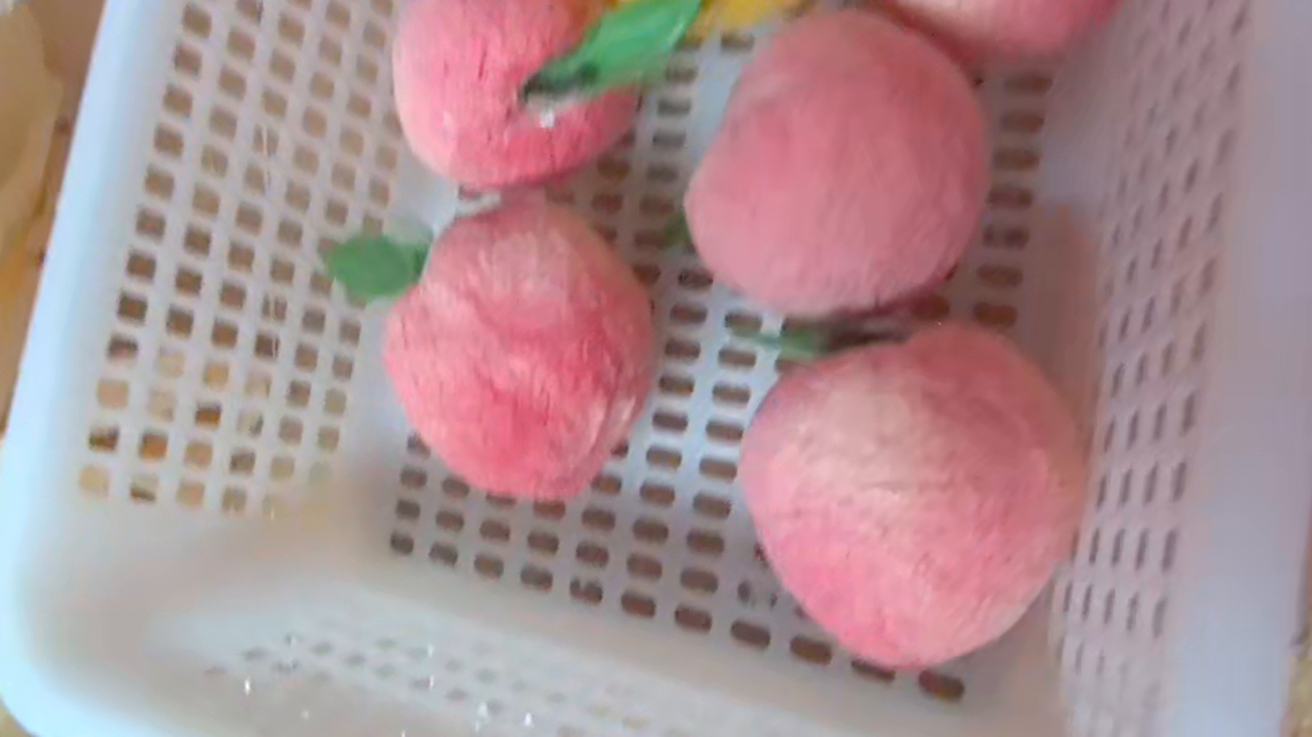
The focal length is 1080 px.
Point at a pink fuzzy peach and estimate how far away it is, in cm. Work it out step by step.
Pixel: (912, 470)
Opposite edges: (764, 547), (1082, 450)
Apparent size = sqrt((1082 - 764)^2 + (547 - 450)^2) = 332 px
Real size ≈ 6.5 cm
Depth = focal length * real size / apparent size = 1080 * 6.5 / 332 = 21.1 cm
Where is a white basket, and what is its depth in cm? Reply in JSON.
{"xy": [525, 724], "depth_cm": 25.4}
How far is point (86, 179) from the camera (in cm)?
27.1
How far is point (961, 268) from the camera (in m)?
0.28
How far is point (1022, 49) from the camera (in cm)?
24.5
